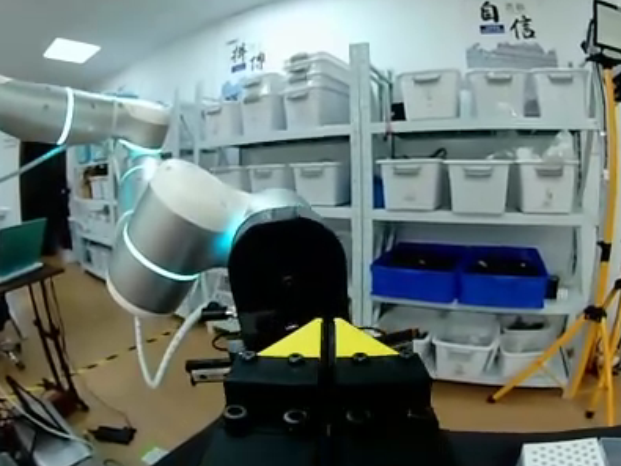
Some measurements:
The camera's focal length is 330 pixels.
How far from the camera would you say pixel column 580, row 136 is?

1.279 m

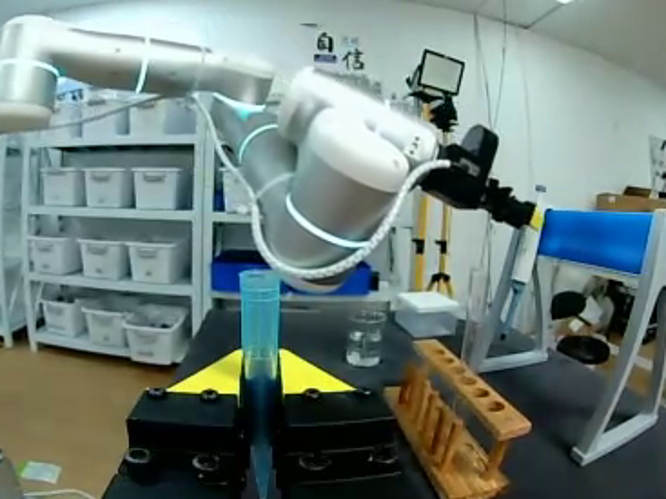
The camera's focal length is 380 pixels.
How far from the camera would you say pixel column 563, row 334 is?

2.164 m

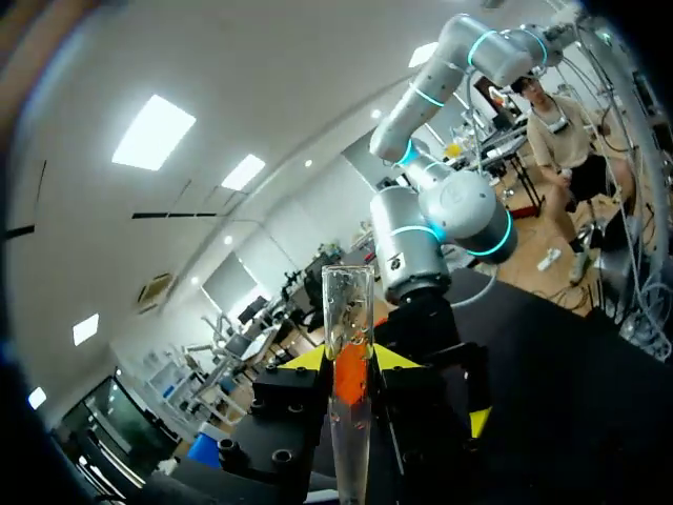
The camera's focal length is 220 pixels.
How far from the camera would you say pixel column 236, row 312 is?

5.488 m

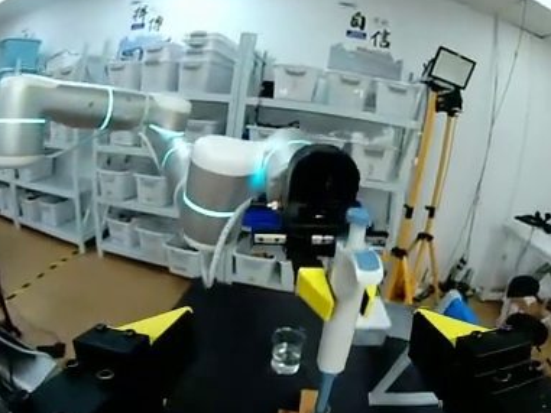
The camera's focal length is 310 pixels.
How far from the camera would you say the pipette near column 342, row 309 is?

0.205 m

